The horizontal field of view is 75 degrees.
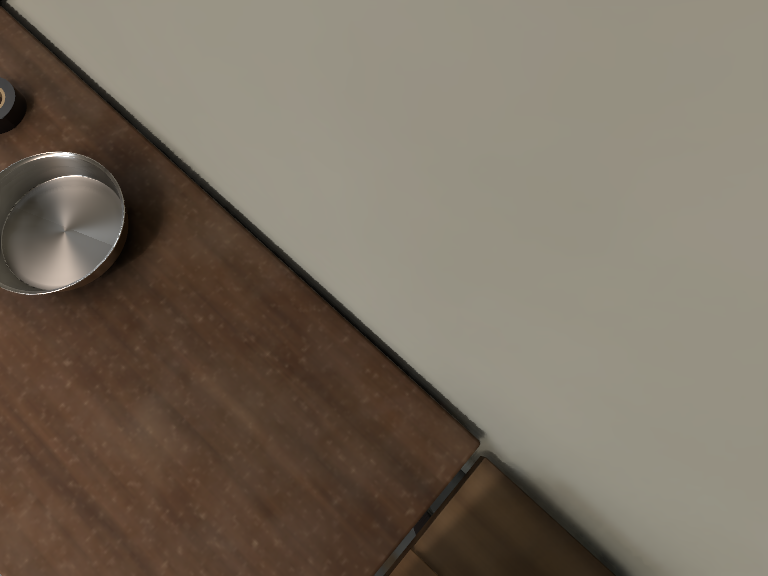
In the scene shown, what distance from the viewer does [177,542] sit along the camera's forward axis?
1.487 feet

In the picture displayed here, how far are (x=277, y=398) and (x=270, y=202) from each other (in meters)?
0.204

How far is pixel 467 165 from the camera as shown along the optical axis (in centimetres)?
13.5

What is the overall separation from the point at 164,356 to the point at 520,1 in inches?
19.39

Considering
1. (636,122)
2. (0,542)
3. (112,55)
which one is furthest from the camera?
(0,542)

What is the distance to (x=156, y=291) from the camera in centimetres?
51.5

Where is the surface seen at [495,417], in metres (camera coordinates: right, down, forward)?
(0.086, 0.100, 0.389)

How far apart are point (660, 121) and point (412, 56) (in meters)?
0.058

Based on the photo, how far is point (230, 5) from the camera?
6.50 inches

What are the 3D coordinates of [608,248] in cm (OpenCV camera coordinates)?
(5.3, -0.9, 11.8)

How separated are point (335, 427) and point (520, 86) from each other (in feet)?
1.402

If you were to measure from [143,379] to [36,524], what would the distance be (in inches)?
6.02

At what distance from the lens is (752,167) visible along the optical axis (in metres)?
0.076

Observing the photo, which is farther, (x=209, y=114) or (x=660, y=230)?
(x=209, y=114)

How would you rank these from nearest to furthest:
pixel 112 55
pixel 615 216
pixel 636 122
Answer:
1. pixel 636 122
2. pixel 615 216
3. pixel 112 55

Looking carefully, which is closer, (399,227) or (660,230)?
(660,230)

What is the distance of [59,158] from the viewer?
513 millimetres

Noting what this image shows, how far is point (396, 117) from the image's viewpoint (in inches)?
5.61

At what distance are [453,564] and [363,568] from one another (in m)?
0.123

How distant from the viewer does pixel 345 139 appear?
0.182 meters

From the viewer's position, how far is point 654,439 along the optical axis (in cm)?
18.8

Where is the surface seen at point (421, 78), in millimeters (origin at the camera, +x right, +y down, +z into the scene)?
(9, -50, 120)

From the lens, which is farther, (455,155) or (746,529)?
(746,529)
